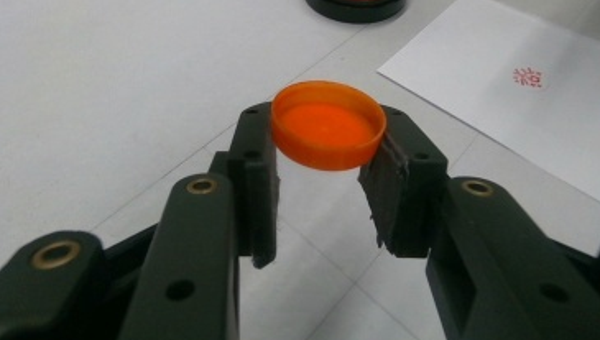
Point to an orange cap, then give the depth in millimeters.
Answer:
(327, 124), 79 millimeters

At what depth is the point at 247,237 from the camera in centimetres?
7.5

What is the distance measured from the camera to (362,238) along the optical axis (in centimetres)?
14.7

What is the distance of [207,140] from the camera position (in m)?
0.172

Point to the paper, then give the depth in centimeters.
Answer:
(540, 110), 18.5 centimeters

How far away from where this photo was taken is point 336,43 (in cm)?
21.1

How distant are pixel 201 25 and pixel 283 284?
0.544 feet

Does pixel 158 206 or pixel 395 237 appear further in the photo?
pixel 158 206

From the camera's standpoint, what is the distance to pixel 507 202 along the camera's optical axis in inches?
2.38

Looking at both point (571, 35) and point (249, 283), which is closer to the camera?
point (249, 283)

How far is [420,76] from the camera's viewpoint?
0.646 feet

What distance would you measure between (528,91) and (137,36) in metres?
0.225

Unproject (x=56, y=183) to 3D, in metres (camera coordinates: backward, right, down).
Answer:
(-0.157, -0.109, 0.006)

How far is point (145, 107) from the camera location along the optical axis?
0.597 feet

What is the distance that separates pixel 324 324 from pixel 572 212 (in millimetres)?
118

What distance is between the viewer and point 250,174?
0.070 meters

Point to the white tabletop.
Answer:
(71, 94)

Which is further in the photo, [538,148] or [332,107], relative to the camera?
[538,148]

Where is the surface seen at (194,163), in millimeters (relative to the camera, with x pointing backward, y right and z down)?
(-164, -49, -3)

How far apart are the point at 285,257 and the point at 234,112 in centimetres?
8.0
